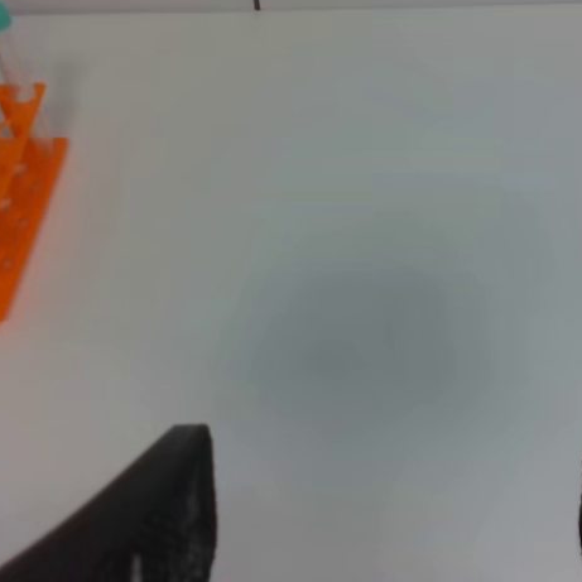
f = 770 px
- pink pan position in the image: can't see any pink pan
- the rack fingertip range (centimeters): 44
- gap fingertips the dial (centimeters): no dial in this image
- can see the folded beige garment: nope
